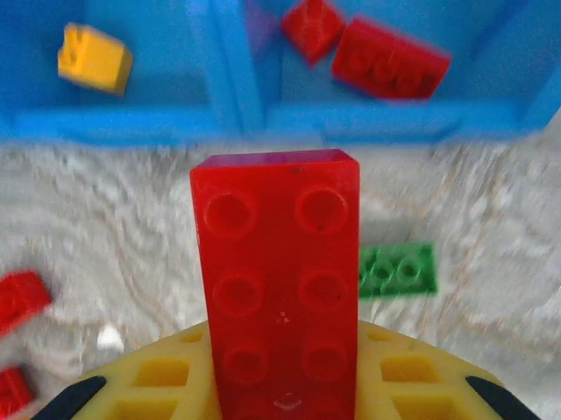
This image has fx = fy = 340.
Operator: Determine the length of the red lego at (390, 66). In mm, please. No need to be exact. Tell me briefly.
Robot: Estimated 64 mm.
Operator: Report the point-to-point distance between the red lego at (390, 66) and the green lego at (396, 270). In mm, please. No need to be exact. Tell me briefly.
Robot: Looks like 124 mm.
Operator: Figure out whether the red lego at (390, 66) or the red studded plastic brick at (277, 213) is nearer the camera. Tell me briefly.
Robot: Closer: the red studded plastic brick
